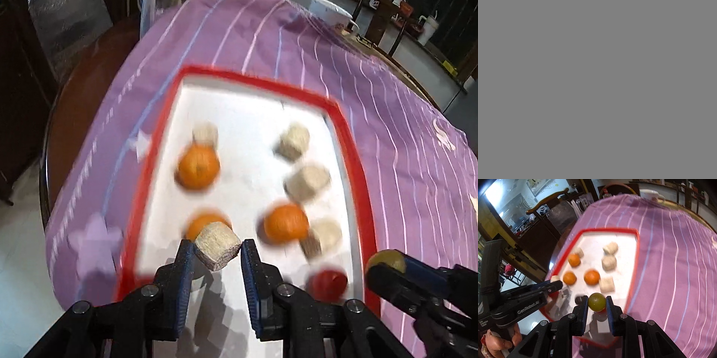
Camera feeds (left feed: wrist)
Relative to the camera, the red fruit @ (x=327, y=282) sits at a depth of 15.1 cm.
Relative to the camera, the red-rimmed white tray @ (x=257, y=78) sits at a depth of 24.7 cm.
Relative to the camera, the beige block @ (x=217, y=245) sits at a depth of 11.1 cm.
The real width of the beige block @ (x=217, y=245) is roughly 2.3 cm.
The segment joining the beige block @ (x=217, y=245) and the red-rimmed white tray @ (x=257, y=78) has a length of 21.2 cm.
